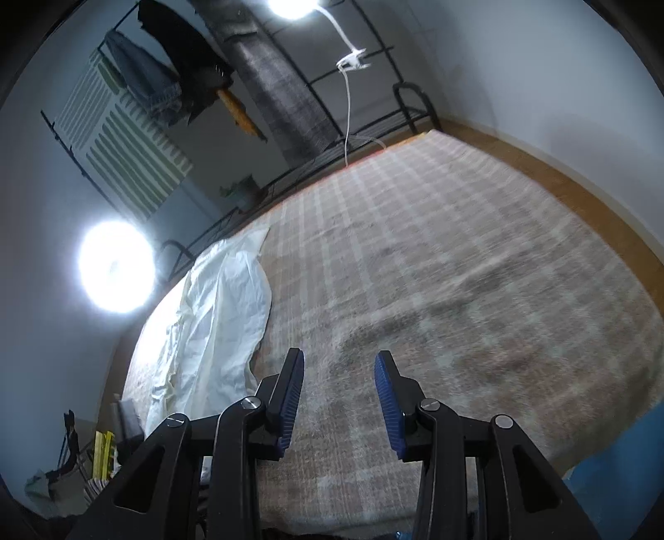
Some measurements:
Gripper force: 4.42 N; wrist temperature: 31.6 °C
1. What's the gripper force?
4.42 N
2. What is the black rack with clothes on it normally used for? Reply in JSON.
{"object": "black rack", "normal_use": "hanging clothes"}
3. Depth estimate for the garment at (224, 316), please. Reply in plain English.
Around 41.1 centimeters.
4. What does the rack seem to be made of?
The rack seems to be made of black metal.
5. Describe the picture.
A two-fingered gripper is held over a bed with a checked cover and a crumpled white cloth on it, with clothes hanging on a black rack and bright lights behind.
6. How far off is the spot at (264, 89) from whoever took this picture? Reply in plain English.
55.3 centimeters from the camera.
